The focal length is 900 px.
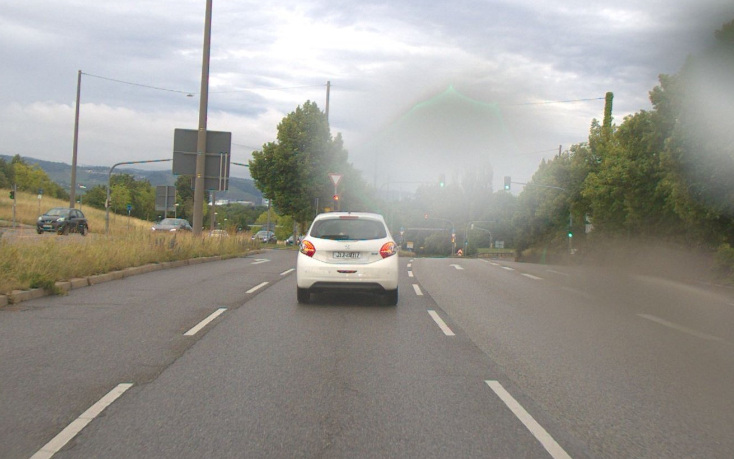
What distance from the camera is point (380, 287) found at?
45.7 ft

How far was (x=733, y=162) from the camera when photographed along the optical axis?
31.1 meters

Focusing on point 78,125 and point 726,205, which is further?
point 78,125

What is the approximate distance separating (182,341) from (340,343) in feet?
5.76

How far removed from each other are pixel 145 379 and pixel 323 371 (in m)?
1.63

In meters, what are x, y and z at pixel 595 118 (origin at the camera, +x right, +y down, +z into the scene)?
(15.58, -7.23, 61.95)

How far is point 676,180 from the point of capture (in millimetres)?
35028

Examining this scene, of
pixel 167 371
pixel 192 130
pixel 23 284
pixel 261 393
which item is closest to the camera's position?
pixel 261 393

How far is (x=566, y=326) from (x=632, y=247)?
33164 millimetres

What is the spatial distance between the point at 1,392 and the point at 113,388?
2.84ft

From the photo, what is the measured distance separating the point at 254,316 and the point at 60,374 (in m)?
4.88

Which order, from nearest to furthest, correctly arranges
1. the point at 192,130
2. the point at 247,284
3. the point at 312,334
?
the point at 312,334 → the point at 247,284 → the point at 192,130

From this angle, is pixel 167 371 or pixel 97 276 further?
pixel 97 276

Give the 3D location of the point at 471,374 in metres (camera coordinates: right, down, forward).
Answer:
(0.95, 1.26, 8.33)

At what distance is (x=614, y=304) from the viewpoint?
621 inches

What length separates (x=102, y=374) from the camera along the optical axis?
7938 mm

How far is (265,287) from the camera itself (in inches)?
681

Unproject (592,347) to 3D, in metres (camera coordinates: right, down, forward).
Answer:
(2.55, 1.27, 10.38)

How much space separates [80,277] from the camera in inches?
675

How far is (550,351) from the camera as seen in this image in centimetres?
1003

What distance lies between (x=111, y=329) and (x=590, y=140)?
5351cm

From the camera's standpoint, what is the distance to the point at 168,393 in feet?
23.9

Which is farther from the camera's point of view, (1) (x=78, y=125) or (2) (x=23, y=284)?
(1) (x=78, y=125)
